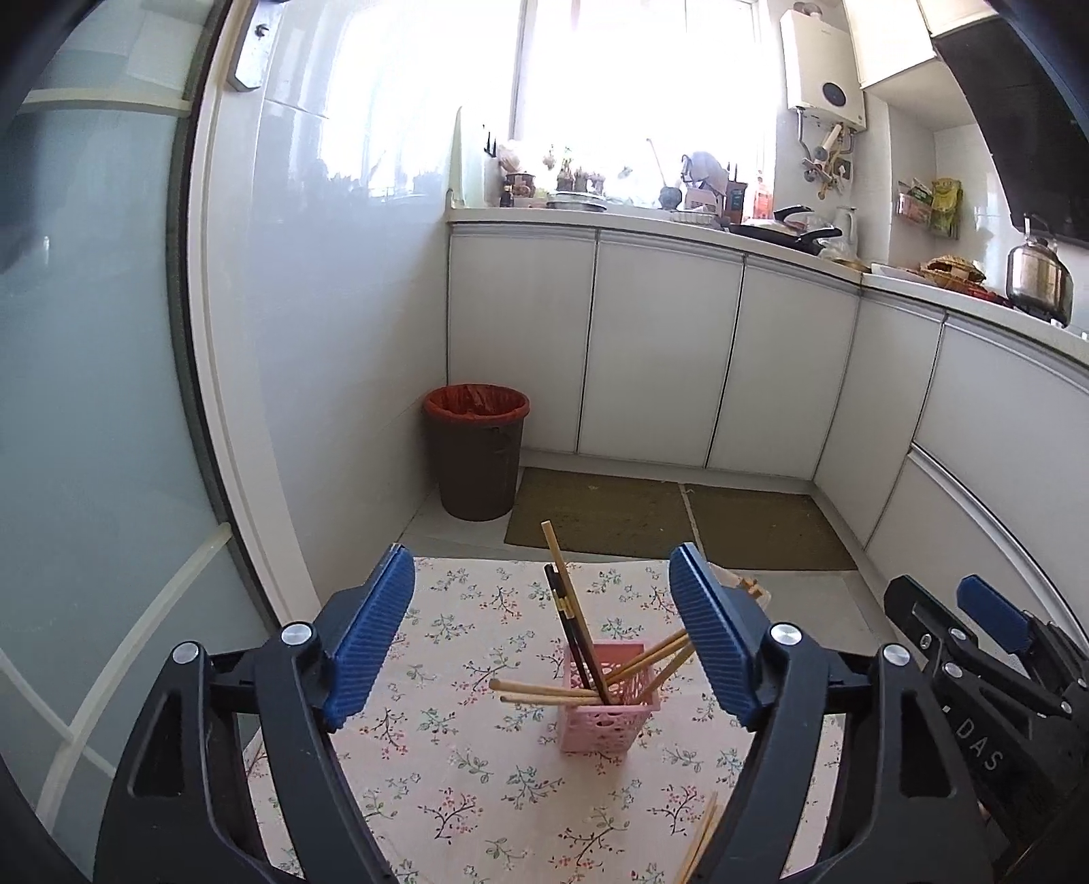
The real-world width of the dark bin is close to 0.227 metres.
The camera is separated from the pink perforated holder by 0.295 metres.
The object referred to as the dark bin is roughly 0.365 metres long.
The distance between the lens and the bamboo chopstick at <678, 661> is 0.269 metres.
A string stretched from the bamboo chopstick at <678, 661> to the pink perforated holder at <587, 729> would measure 0.106 metres.
